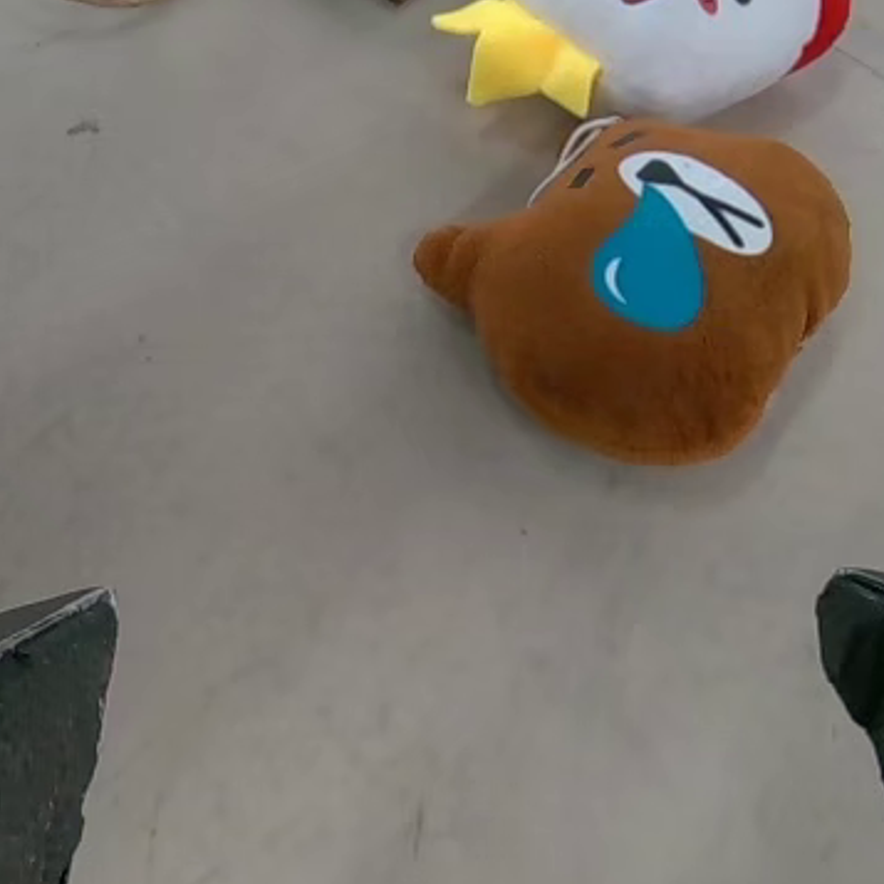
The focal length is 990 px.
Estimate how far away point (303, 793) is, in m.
0.203
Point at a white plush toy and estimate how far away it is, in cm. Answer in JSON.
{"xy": [684, 16], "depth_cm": 26.1}
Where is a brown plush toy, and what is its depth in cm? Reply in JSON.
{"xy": [647, 300], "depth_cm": 21.8}
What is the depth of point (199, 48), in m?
0.296
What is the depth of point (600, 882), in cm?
20.2
